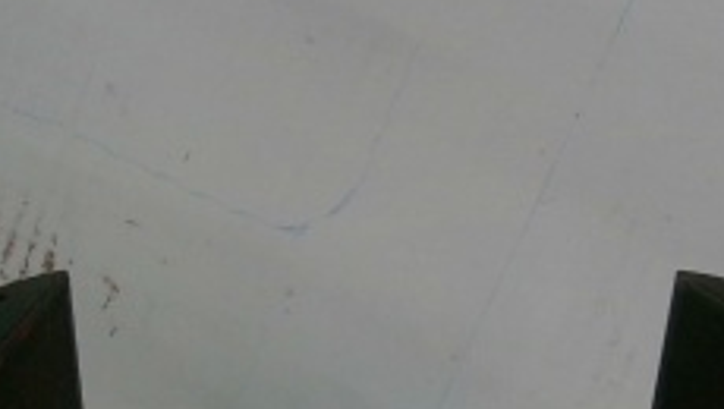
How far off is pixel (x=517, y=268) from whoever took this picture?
About 29.7 cm
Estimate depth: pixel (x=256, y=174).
About 30.5 cm
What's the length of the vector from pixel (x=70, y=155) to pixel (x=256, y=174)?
About 8.9 cm
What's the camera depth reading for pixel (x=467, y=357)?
About 29.8 cm
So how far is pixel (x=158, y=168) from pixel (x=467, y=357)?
About 16.1 cm
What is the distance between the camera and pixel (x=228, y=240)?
About 30.5 cm
